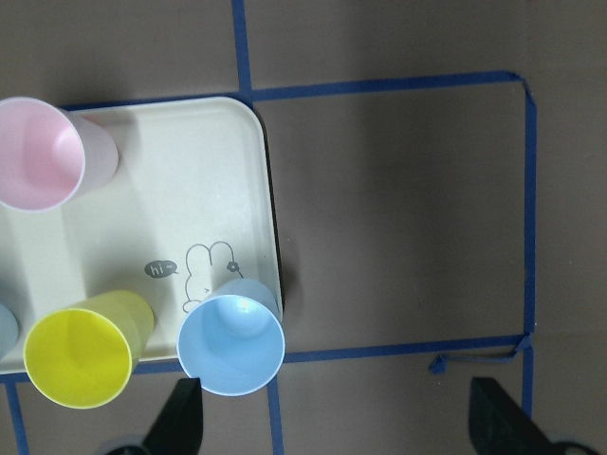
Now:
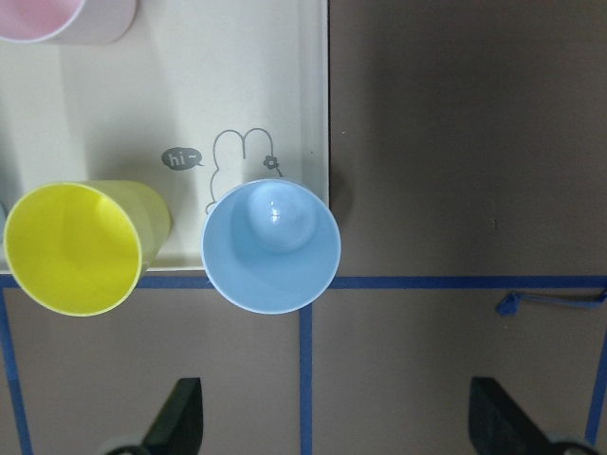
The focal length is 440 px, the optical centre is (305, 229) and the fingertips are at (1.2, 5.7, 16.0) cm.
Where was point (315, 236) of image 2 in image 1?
[272, 323]
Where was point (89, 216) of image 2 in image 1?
[88, 326]
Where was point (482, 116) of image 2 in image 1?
[397, 219]
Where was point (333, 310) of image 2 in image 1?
[294, 380]
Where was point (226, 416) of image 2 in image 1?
out of view
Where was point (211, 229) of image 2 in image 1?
[186, 332]
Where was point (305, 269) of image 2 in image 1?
[264, 354]
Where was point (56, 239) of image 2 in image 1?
[62, 346]
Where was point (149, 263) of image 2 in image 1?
[139, 356]
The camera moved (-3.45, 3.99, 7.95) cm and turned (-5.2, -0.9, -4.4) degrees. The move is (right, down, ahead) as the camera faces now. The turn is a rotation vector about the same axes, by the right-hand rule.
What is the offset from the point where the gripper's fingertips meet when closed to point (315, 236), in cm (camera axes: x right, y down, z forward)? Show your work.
Same point in image 1: (272, 323)
Lens distortion: small
With the camera's turn undone = (272, 323) rotated by (5.2, 0.9, 4.4) degrees = (274, 279)
Parallax in y = 279 - 236 = 43 px
Pixels from centre = 279 - 229 = 50 px
Depth = (focal length * move down - pixels from centre * move ahead) / parallax = (440 * 3.99 - 50 * 7.95) / 43 = (1755.6 - 397.5) / 43 = 1358.1 / 43 = 31.6 cm
Right of the camera = (x - centre x) * depth / focal length = (315 - 305) * 31.6 / 440 = 0.7 cm
Down from the camera = (y - centre y) * depth / focal length = (236 - 229) * 31.6 / 440 = 0.5 cm
Offset = (right, down, depth) - fingertips = (0.7, 0.5, 31.6) - (1.2, 5.7, 16.0) = (-0.5, -5.2, 15.6) cm
Between the fingers? no
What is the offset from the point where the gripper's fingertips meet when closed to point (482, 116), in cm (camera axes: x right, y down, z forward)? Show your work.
Same point in image 1: (397, 219)
Lens distortion: small
With the camera's turn undone = (397, 219) rotated by (5.2, 0.9, 4.4) degrees = (407, 186)
Parallax in x = 407 - 482 = -75 px
Pixels from centre = 407 - 305 = 102 px
Depth = (focal length * move right - pixels from centre * move ahead) / parallax = (440 * (-3.45) - 102 * 7.95) / (-75) = (-1518 - 810.9) / (-75) = -2328.9 / (-75) = 31.1 cm
Right of the camera = (x - centre x) * depth / focal length = (482 - 305) * 31.1 / 440 = 12.5 cm
Down from the camera = (y - centre y) * depth / focal length = (116 - 229) * 31.1 / 440 = -8.0 cm
Offset = (right, down, depth) - fingertips = (12.5, -8.0, 31.1) - (1.2, 5.7, 16.0) = (11.3, -13.7, 15.1) cm
Between the fingers? no
